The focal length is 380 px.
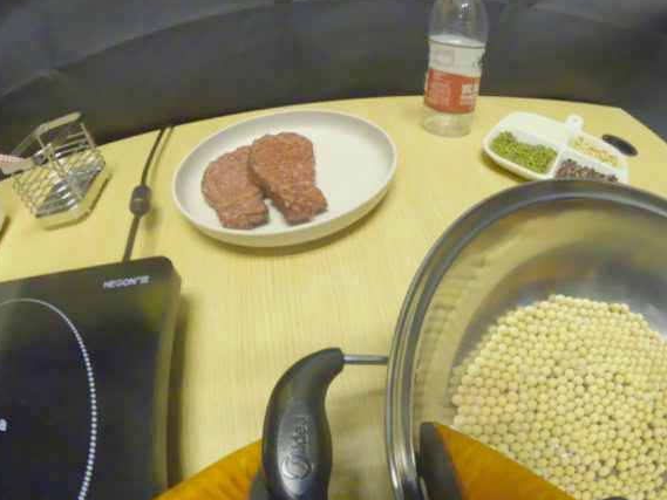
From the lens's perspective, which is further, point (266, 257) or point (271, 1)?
point (271, 1)

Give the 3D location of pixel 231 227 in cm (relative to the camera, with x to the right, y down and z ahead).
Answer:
(-8.1, -2.1, 29.1)

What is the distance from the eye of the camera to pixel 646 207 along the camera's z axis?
6.93 inches

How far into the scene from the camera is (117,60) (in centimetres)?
38.4

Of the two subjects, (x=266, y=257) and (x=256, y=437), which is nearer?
(x=256, y=437)

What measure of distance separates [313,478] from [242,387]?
125 millimetres

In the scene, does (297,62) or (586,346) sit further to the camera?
(297,62)

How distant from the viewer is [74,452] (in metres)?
0.128

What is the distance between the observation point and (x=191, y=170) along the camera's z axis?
1.149ft

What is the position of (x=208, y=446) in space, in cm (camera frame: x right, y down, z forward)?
(-7.5, 12.9, 18.2)

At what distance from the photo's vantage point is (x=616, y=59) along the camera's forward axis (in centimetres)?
40.1

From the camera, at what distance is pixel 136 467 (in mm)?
128

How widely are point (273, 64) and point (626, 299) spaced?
49.1cm

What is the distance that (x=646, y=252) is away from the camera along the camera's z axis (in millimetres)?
189

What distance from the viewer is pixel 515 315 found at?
0.210 m

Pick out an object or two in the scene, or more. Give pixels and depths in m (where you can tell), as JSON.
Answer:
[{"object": "desk", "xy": [303, 301], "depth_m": 0.255}, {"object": "induction cooktop", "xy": [39, 395]}, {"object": "soybeans", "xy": [579, 395], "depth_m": 0.168}]

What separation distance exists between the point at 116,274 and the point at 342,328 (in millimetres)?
155

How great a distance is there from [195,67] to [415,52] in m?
0.296
